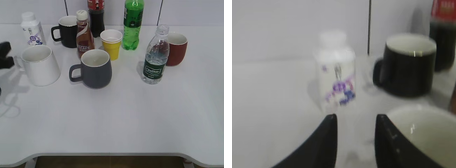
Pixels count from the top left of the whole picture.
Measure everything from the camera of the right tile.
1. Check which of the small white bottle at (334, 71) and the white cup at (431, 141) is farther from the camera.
The small white bottle.
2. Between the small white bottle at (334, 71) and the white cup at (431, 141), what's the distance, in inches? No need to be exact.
6 in.
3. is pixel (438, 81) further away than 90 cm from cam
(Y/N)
N.
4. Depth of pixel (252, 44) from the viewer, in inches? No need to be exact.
17 in.
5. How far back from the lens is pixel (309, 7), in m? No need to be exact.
0.41 m.
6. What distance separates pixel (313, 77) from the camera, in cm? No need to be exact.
40 cm.
